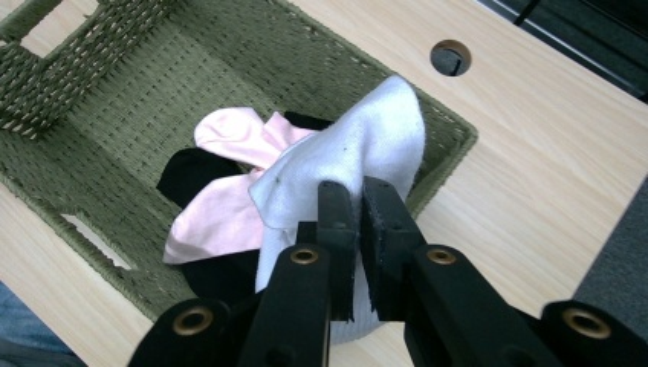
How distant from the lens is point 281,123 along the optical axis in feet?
1.164

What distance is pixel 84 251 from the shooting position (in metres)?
0.242

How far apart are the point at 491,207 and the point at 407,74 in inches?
7.09

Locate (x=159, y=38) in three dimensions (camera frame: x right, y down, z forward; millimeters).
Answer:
(-201, -177, 405)

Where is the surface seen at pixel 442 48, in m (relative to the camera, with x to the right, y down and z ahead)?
(0.149, -0.169, 0.413)

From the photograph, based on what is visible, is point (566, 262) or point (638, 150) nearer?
point (566, 262)

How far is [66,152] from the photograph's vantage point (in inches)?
14.96

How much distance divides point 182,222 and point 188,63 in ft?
0.655

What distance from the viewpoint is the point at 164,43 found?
15.91 inches

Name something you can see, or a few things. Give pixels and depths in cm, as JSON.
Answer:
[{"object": "white sock", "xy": [359, 156], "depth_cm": 11.9}]

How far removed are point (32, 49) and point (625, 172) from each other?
0.728 metres

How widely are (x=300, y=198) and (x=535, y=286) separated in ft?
1.068

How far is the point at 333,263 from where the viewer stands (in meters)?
0.080

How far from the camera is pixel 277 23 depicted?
0.318 m

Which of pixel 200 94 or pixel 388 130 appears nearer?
pixel 388 130

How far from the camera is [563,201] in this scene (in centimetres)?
36.1

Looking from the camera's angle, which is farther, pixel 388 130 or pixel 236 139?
pixel 236 139

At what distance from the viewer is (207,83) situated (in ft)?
1.294
